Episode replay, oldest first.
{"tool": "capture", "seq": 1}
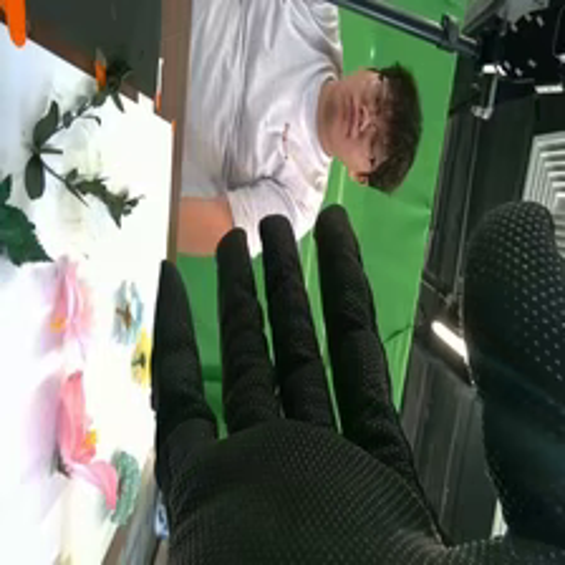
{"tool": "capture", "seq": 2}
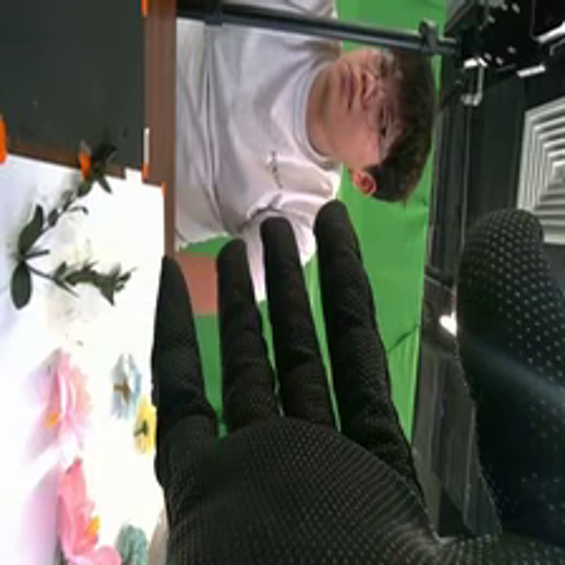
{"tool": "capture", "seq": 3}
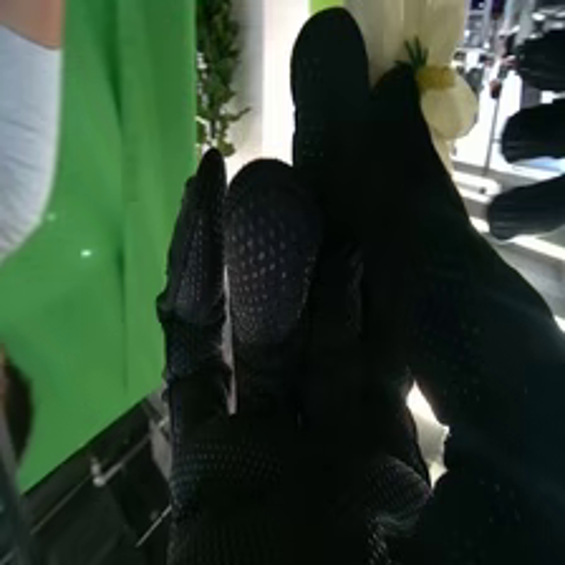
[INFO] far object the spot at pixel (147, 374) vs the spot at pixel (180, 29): the spot at pixel (147, 374)
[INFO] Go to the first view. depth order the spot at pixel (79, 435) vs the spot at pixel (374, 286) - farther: the spot at pixel (374, 286)
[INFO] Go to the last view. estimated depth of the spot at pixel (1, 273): 96 cm
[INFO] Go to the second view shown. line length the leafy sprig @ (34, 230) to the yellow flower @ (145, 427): 21 cm
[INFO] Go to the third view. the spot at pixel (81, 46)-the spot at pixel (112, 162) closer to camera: the spot at pixel (81, 46)
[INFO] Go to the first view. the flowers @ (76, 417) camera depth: 22 cm
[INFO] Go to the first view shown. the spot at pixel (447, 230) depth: 289 cm
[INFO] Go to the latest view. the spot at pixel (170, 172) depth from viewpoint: 124 cm
